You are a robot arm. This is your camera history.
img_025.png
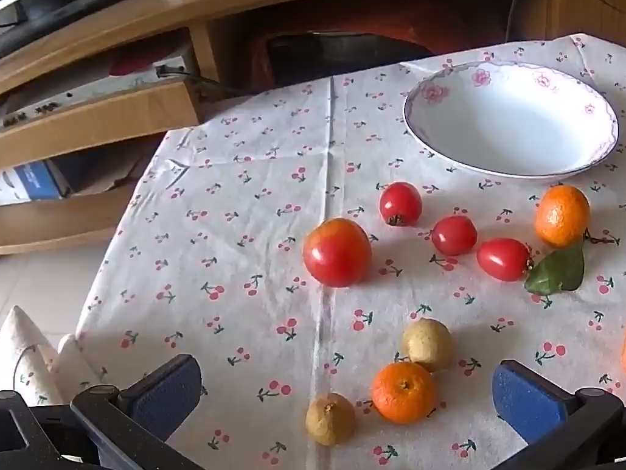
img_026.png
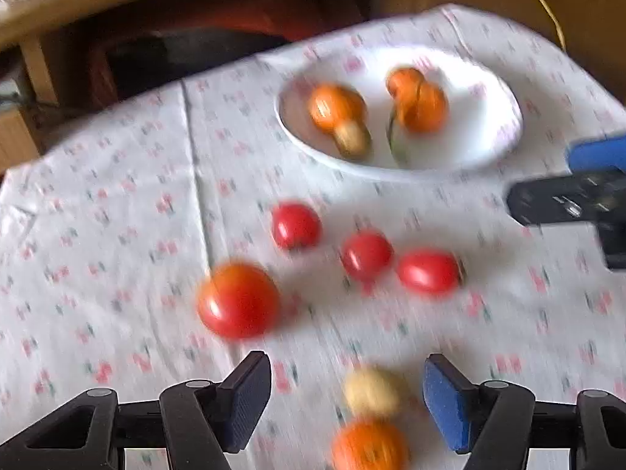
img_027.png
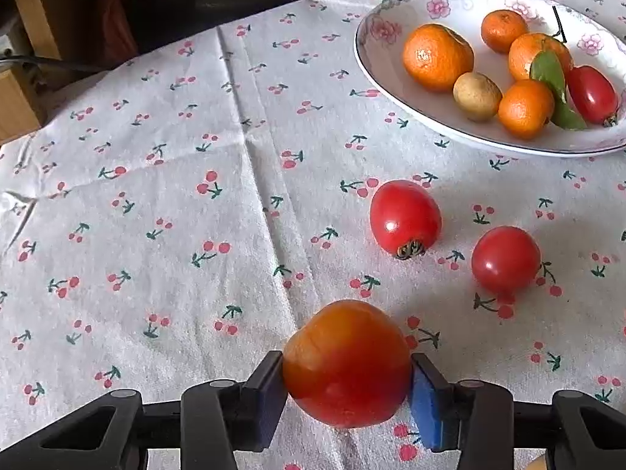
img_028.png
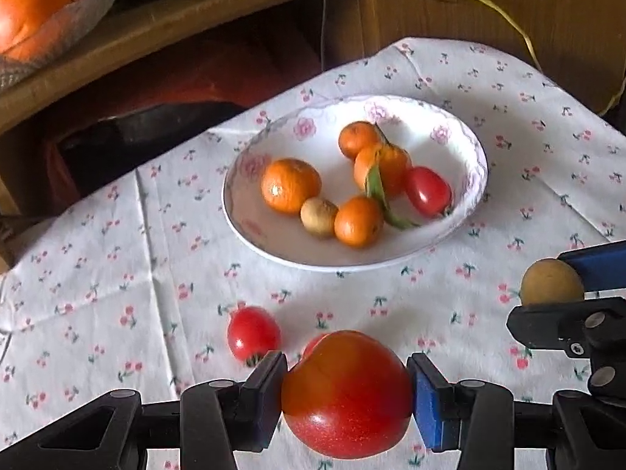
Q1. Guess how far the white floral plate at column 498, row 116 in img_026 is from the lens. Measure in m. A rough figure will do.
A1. Relative to the camera, the white floral plate at column 498, row 116 in img_026 sits at a depth of 0.33 m.

